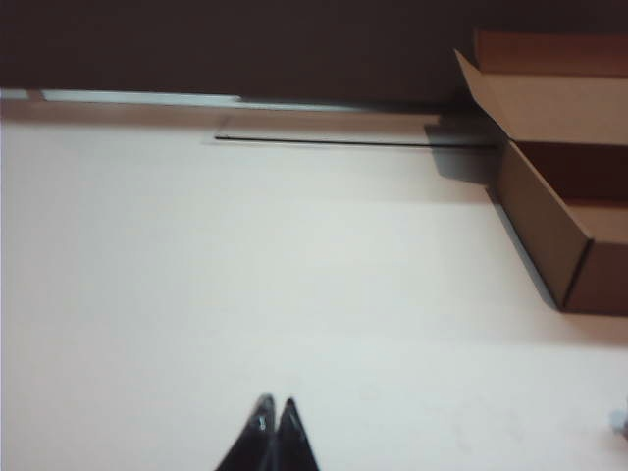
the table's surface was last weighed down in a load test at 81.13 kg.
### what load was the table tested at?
the table was tested at 81.13 kg.

### Check whether the distance from the camera to pixel <412, 160> is below 10 inches. (yes/no)
No

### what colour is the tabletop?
the tabletop is white.

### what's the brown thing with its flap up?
it's a cardboard box.

### How much is the distance from the box @ <549, 226> to pixel <501, 360> in inches? Just the number.
4.8

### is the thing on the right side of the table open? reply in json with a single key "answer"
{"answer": "yes"}

### Need depth of the box @ <549, 226> from the camera. Measure in inches. Just the number.
13.6

